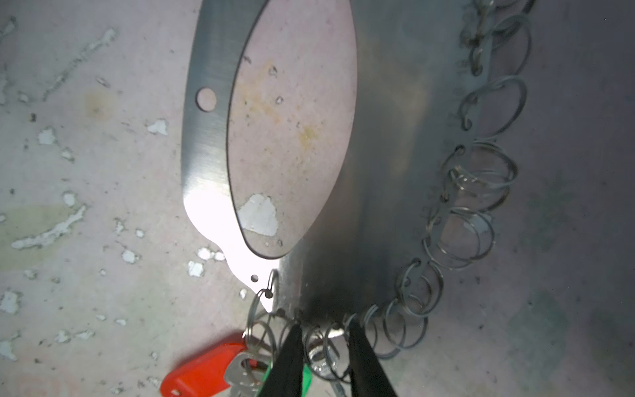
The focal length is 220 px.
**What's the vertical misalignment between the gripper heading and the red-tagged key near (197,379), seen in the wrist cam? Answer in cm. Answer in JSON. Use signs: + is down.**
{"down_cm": 3.2}

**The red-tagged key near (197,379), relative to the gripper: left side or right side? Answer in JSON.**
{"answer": "left"}

